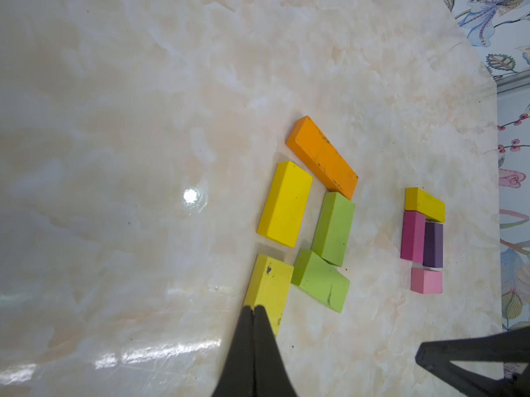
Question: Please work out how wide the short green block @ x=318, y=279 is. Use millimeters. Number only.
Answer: 31

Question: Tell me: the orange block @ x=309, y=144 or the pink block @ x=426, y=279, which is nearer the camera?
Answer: orange block

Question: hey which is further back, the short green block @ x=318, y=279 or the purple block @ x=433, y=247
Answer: purple block

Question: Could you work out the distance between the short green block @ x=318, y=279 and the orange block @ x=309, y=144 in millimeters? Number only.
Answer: 108

